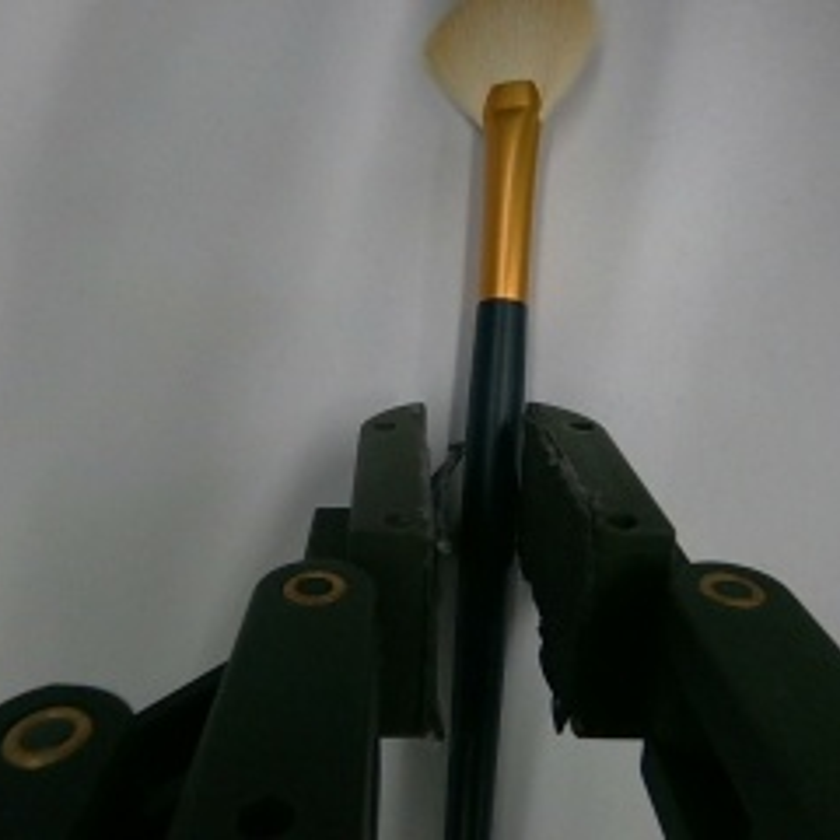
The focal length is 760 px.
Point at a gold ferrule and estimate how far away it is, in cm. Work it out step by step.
Position in the image: (509, 117)
Endpoints: (508, 299), (513, 82)
Apparent span = sqrt((513 - 508)^2 + (299 - 82)^2) = 217 px
True span ≈ 3.1 cm
Depth = focal length * true span / apparent span = 760 * 3.1 / 217 = 10.9 cm
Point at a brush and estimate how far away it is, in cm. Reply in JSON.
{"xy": [509, 43], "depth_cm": 10.9}
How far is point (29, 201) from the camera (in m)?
0.119
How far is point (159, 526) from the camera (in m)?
0.113
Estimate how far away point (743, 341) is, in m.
0.119
